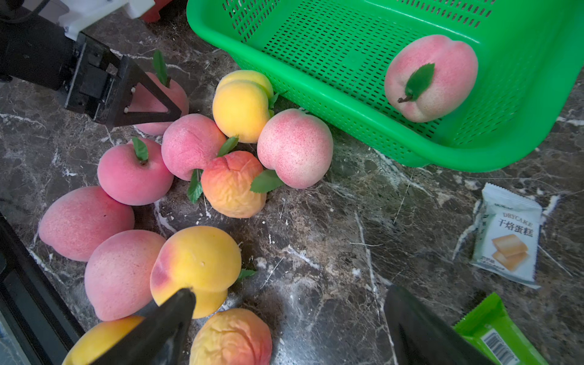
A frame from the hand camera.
With x increasing toward the image's left edge, which of the white snack packet at (508, 237) or the leaf at (266, 181) has the smaller x?
=> the white snack packet
If this photo were printed on thin paper and viewed through the back against a light, would the peach at (453, 57) appear to the left or right of the leaf at (266, 181)?
=> left
